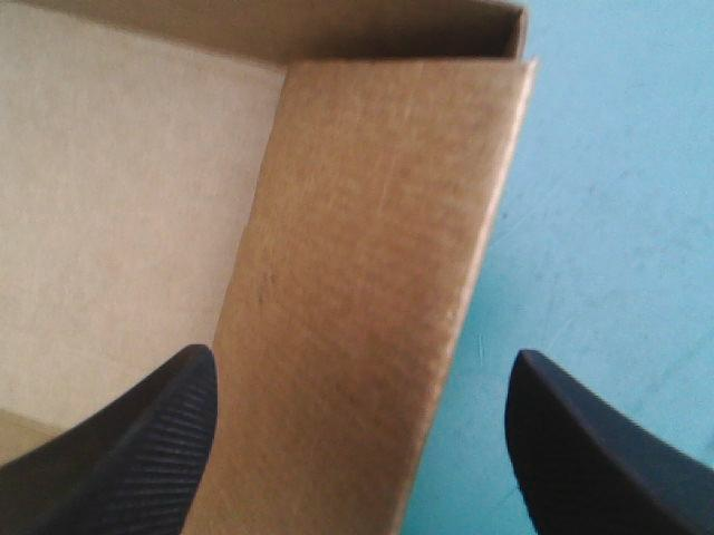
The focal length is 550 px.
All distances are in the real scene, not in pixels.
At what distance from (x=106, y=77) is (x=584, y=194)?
0.197 metres

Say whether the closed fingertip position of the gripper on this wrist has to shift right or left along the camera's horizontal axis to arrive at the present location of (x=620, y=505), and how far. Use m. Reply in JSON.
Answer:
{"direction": "right", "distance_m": 0.034}

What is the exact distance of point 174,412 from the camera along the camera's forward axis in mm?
97

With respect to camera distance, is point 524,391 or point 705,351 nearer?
point 524,391

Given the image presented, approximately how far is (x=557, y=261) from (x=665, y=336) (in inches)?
1.92

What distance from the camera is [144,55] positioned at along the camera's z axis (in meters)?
0.226

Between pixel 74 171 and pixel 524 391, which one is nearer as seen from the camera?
pixel 524 391

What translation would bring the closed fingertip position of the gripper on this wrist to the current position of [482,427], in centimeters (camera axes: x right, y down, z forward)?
(4.9, 4.1, 9.7)

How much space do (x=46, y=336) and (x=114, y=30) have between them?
130 mm

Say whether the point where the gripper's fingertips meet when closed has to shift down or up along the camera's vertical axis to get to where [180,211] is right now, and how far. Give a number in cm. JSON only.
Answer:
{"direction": "up", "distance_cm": 4.5}

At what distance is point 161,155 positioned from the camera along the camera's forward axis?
0.745 ft

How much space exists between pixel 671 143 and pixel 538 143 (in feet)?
0.158

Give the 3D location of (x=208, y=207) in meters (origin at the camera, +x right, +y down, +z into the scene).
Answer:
(-0.060, -0.014, 0.226)

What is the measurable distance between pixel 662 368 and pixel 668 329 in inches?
0.60

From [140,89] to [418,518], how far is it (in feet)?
0.682

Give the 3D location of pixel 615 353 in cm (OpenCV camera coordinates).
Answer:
(10.0, 4.3, 21.3)

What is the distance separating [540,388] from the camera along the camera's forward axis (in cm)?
10.2

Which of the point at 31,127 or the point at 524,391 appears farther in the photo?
the point at 31,127

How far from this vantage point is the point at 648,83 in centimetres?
20.9

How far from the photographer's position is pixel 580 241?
0.698 feet

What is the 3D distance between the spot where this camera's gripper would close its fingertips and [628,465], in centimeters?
5.8

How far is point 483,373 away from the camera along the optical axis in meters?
0.218

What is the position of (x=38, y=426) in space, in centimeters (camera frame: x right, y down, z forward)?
(-13.5, 7.9, 23.7)

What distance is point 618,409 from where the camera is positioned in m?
0.214

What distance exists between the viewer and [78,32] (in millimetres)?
228
